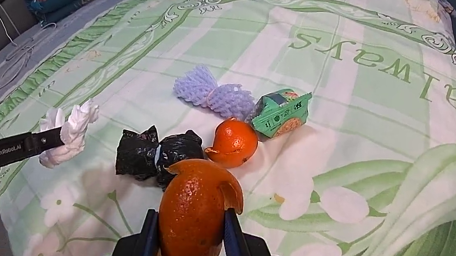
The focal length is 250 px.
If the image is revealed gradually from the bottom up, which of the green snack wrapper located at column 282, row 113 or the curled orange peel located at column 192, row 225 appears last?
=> the green snack wrapper
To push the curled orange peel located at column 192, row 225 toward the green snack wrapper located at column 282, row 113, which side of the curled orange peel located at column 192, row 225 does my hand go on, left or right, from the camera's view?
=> left
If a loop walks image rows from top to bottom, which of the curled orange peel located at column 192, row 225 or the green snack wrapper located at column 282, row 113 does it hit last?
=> the curled orange peel
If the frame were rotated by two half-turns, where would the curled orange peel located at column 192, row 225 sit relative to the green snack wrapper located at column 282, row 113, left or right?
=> left
